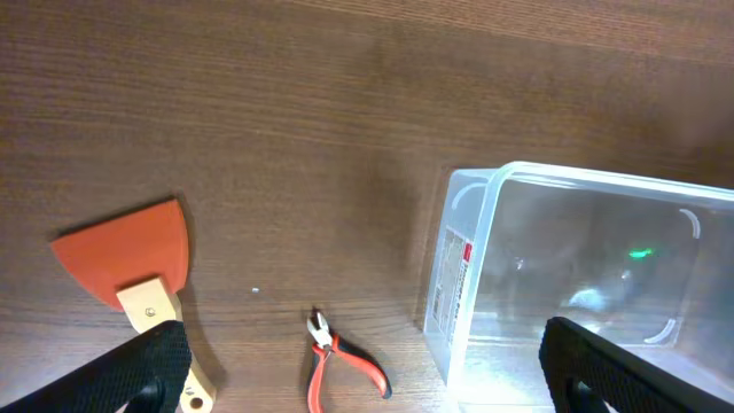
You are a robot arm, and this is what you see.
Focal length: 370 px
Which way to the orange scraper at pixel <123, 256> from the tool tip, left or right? Pretty sure it's left.
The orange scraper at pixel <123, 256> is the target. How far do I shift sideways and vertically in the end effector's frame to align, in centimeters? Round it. Move 19 centimeters to the left and 9 centimeters down.
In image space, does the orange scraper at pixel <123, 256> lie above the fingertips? Yes.
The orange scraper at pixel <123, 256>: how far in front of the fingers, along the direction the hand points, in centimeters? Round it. The orange scraper at pixel <123, 256>: 17 centimeters.
